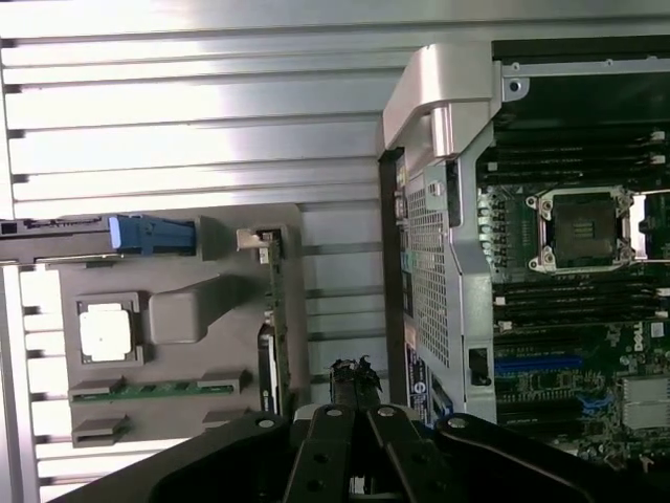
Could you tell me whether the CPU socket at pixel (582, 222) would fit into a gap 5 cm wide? No.
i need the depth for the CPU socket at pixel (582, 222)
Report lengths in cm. 36.4 cm or so.
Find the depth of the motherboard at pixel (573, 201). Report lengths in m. The camera is 0.363 m from the motherboard at pixel (573, 201).
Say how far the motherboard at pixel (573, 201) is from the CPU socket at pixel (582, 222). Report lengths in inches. Roughly 0.8 in.
